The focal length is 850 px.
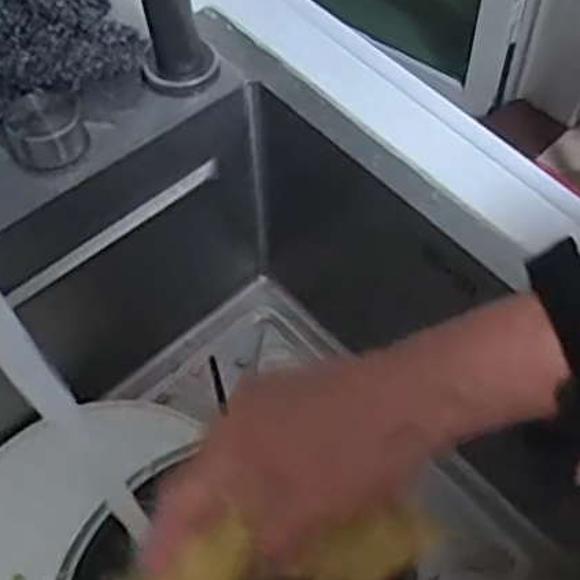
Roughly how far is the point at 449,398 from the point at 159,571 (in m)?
0.138

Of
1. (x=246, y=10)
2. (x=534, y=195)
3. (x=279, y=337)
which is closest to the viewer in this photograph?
(x=534, y=195)

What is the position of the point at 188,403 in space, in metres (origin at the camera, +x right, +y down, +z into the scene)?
(-0.076, 0.085, 0.674)

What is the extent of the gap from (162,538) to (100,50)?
0.297 metres

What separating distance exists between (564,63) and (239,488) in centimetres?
150.4

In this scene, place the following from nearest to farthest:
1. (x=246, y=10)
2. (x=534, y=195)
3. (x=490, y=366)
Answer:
(x=490, y=366), (x=534, y=195), (x=246, y=10)

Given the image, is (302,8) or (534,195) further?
(302,8)

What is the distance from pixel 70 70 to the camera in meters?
0.512

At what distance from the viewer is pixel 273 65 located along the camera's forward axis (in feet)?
1.883

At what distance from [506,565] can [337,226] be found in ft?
0.929

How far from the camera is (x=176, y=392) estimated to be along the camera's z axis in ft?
2.238

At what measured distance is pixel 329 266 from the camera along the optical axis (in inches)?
28.57

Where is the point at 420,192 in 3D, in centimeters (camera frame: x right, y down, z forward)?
(7.8, -5.8, 50.2)

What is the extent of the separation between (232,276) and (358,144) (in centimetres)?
23.9

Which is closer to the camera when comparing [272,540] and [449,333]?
[449,333]

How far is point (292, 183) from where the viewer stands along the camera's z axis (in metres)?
0.677

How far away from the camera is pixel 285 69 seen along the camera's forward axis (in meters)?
0.565

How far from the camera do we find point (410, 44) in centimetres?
204.9

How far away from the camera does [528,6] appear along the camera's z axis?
1533 mm

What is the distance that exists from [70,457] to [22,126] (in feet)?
0.782

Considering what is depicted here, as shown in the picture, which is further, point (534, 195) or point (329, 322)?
point (329, 322)

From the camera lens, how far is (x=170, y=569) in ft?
1.159

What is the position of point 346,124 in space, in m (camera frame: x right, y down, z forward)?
(0.036, -0.106, 0.534)
